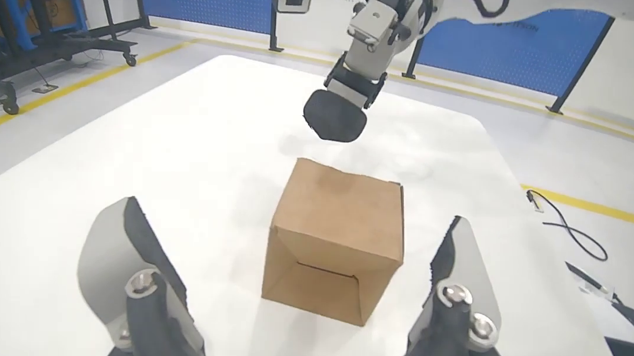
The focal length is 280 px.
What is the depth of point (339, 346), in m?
0.195
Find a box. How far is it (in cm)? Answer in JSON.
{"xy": [294, 236], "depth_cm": 16.3}
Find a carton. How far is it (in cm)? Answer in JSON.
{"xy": [336, 236], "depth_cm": 16.3}
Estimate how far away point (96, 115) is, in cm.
155.3
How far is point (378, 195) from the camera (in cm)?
19.5
